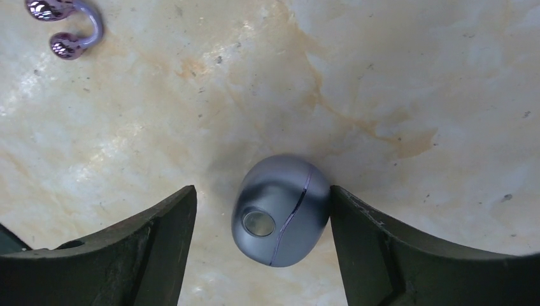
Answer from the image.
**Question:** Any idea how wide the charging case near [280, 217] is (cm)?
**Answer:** About 4.4 centimetres.

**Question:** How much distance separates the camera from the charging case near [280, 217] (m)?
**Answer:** About 0.128 metres.

